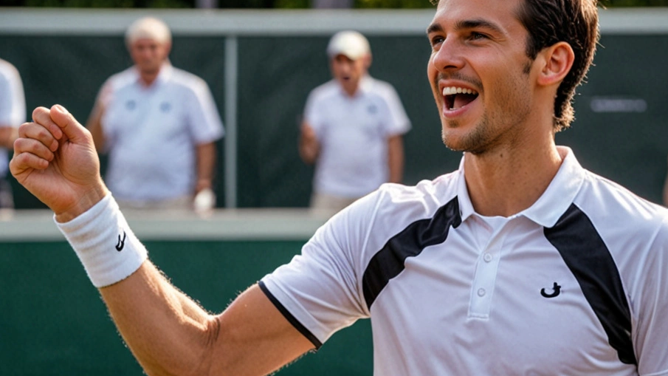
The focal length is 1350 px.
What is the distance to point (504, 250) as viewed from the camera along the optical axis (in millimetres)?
2873

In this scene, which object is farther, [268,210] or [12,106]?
[268,210]

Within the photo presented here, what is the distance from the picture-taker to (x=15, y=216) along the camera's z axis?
9268mm

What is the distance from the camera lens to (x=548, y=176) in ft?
9.81

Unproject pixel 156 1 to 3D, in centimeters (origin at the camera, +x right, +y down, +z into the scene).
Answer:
(-351, -368, 2671)

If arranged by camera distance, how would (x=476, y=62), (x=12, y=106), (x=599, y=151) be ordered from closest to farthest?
(x=476, y=62) → (x=12, y=106) → (x=599, y=151)

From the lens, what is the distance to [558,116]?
3106 mm

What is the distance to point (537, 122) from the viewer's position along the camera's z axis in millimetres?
3000

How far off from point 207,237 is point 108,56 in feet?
11.9

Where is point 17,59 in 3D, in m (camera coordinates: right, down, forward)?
(-2.88, -1.17, 12.27)

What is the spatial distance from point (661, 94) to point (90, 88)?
521cm

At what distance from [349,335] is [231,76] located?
3.90 m

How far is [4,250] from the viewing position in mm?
9182

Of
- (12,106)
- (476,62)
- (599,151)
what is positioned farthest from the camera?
(599,151)

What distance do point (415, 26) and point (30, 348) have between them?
4845mm

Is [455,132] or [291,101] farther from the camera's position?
[291,101]

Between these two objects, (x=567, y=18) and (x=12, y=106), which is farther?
(x=12, y=106)

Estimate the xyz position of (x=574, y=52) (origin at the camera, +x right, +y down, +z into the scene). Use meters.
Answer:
(0.54, -0.30, 3.02)

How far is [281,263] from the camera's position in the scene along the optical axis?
895 centimetres

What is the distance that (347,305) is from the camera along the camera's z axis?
10.1 ft

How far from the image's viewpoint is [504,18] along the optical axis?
2871mm

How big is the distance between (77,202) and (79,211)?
0.02 meters

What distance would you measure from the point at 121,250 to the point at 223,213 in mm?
6631
